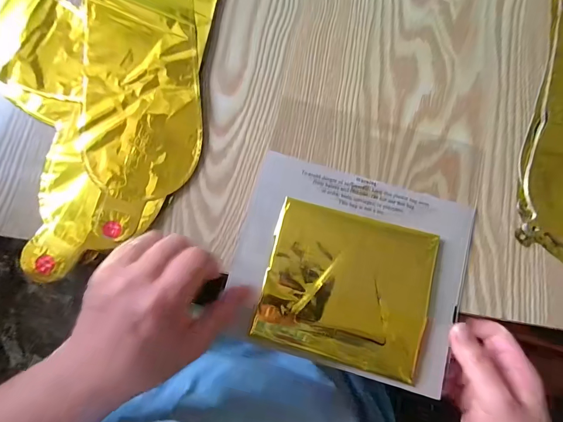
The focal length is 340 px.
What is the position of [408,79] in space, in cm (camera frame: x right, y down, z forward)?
(12.1, -12.6, 32.2)

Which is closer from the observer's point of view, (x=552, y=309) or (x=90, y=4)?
(x=552, y=309)

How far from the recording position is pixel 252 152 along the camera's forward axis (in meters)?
0.309

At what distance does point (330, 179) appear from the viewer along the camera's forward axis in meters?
0.299

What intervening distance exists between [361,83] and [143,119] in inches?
8.14

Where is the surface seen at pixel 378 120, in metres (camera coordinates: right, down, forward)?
(0.091, -0.085, 0.315)

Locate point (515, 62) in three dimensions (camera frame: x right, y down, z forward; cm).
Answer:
(22.7, -14.4, 32.7)

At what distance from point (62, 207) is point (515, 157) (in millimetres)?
406

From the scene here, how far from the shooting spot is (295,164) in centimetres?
30.3

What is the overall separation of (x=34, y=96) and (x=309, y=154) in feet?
0.854

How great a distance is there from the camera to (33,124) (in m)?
0.309

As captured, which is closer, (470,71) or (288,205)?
(288,205)

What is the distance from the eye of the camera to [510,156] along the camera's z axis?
312 millimetres

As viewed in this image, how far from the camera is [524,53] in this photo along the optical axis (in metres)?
0.329

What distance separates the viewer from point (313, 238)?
0.954ft

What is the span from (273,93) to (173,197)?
13.5cm

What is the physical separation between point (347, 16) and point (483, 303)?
11.62 inches

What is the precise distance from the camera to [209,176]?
0.305 meters

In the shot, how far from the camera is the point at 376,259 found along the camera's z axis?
286 millimetres

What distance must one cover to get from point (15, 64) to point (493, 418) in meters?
0.488
